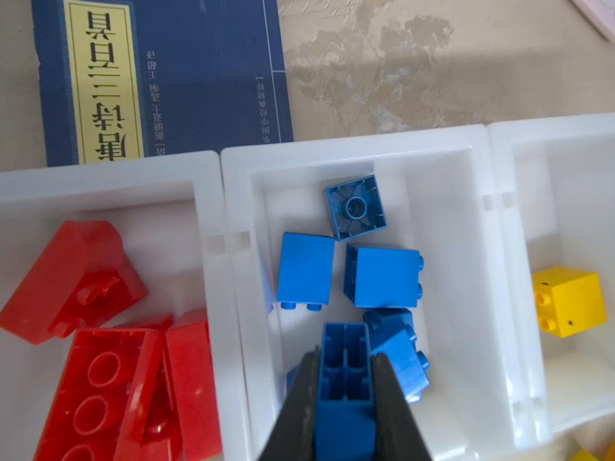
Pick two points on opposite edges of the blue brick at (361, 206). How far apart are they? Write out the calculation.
Actual size ≈ 3.3 cm
Edge pixels: (329, 215), (380, 202)
Size in pixels = √((380 - 329)² + (215 - 202)²) = 53 px
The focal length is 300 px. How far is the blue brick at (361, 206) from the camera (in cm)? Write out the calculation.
Depth = focal length × actual size / size in pixels = 300 × 3.3 / 53 = 18.7 cm
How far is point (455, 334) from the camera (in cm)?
17.4
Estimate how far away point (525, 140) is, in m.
0.145
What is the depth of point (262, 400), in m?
0.117
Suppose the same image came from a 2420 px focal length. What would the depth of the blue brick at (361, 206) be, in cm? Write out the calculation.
Depth = focal length × actual size / size in pixels = 2420 × 3.3 / 53 = 150.7 cm
